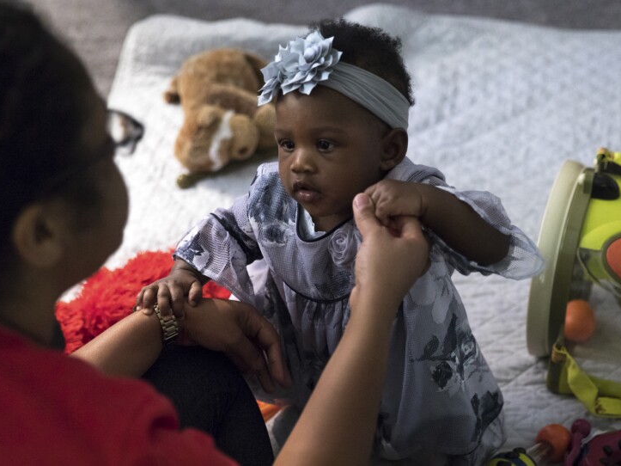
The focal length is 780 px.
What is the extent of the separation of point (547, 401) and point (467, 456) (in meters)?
0.22

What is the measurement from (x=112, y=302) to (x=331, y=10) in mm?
1609

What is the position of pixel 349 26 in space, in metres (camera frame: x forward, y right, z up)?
(0.88, 0.04, 0.23)

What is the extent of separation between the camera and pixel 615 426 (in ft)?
3.66

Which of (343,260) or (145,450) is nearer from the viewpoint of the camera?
(145,450)

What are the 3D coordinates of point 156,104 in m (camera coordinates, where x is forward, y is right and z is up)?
(1.90, -0.37, 0.31)

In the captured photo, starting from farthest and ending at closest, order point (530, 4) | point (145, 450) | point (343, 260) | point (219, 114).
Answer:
point (530, 4), point (219, 114), point (343, 260), point (145, 450)

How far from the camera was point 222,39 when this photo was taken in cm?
198

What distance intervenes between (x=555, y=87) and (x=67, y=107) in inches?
58.1

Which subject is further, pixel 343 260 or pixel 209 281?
pixel 209 281

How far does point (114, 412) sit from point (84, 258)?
13 cm

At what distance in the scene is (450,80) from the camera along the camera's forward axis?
1.86 meters

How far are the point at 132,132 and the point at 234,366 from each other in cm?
44

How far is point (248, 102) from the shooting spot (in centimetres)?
169

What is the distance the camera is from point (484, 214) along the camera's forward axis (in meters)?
0.84

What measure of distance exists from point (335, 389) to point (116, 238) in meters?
0.22

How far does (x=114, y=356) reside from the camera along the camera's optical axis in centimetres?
88

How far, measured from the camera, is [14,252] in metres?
0.55

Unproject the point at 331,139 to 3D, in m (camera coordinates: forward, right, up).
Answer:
(0.84, 0.02, 0.10)

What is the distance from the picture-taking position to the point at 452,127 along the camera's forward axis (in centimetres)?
174

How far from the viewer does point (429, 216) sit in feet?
2.67

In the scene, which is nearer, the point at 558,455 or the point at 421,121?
the point at 558,455

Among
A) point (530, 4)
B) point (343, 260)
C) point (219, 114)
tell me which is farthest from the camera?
point (530, 4)
